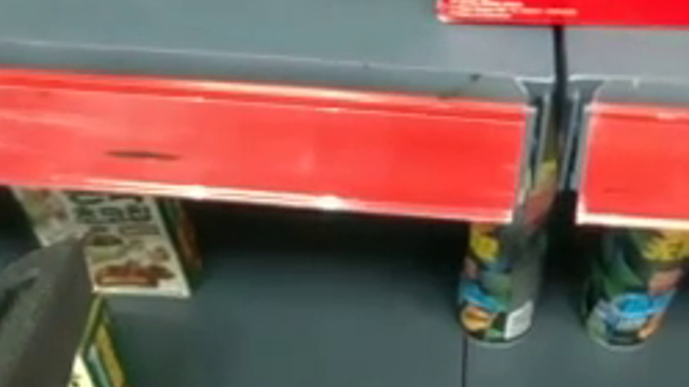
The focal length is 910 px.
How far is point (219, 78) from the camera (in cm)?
30.2
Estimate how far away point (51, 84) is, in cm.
30.1
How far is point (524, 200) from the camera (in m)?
0.31
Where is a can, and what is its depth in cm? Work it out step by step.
Location: (643, 258)
Edges: (593, 258), (672, 299)
Apparent span = sqrt((672 - 593)^2 + (299 - 258)^2) = 89 px
True span: about 6.6 cm
Distance from the camera = focal length * true span / apparent span = 910 * 6.6 / 89 = 67.5 cm
